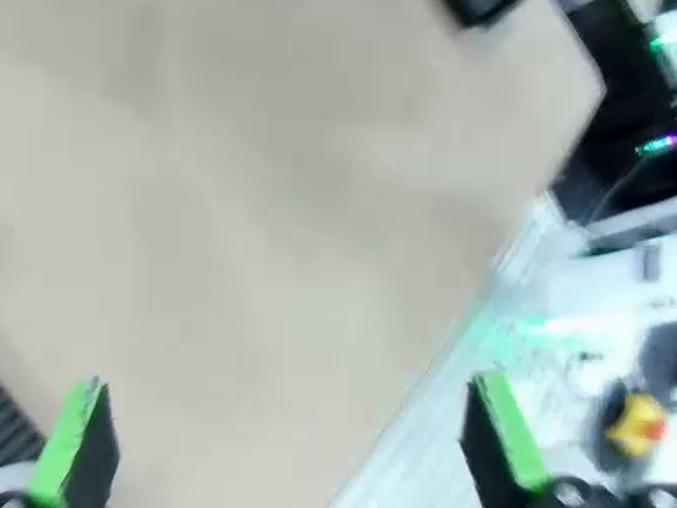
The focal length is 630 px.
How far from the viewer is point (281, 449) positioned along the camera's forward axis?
16.46 inches

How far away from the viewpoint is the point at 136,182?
1.293ft

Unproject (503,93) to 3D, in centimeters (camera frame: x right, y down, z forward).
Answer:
(19.0, -18.1, 69.0)

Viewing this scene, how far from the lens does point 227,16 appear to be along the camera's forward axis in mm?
469

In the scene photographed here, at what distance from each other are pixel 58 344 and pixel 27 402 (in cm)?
3.9

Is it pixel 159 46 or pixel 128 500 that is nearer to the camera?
pixel 128 500

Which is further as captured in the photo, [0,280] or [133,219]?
[133,219]

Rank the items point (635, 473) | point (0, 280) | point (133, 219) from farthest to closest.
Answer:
point (635, 473) → point (133, 219) → point (0, 280)

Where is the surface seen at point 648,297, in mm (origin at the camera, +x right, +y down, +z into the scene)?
(416, 63, 779)

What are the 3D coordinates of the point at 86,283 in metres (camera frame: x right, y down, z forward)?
(-0.151, 0.019, 0.359)

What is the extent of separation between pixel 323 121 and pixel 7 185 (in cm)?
26.0

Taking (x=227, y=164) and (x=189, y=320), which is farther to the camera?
(x=227, y=164)

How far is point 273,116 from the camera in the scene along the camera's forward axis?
47.6cm

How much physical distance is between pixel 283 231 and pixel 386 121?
16.3cm

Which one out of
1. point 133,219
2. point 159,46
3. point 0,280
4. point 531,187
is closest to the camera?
point 0,280

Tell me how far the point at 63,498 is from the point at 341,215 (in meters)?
0.409

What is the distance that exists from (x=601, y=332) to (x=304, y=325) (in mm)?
561

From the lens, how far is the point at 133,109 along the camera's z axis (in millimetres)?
402

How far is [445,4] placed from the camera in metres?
0.663

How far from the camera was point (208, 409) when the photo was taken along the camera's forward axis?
15.42 inches

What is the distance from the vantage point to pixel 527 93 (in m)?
0.728

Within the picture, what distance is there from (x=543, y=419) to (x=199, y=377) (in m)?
0.602

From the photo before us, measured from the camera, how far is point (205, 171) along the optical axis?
1.406 ft
